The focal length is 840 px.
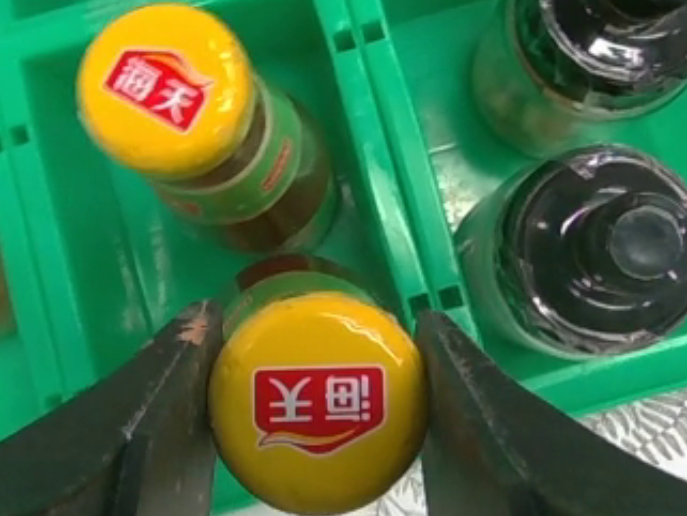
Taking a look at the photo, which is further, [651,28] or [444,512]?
[651,28]

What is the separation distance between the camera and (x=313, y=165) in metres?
0.241

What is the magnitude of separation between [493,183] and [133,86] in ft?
0.694

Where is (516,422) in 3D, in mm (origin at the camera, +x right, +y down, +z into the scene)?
(19, 18, 94)

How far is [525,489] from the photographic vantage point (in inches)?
2.84

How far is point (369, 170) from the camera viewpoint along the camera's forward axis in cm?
26.7

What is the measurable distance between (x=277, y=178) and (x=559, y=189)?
77 mm

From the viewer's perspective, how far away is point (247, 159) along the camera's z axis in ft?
0.597

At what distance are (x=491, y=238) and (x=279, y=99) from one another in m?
0.081

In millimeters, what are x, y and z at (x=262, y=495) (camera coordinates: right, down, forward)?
(-12, 35, 125)

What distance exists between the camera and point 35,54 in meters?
0.274

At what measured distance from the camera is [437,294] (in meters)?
0.264

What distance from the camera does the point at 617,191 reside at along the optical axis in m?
0.224

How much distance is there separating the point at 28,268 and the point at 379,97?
0.126m

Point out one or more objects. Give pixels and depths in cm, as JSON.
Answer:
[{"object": "yellow-capped bottle", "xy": [317, 405], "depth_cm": 12.1}, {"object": "green tray", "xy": [397, 146], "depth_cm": 26.5}]

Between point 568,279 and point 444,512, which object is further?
point 568,279

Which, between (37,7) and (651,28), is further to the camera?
(37,7)

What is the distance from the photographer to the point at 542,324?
0.766 ft
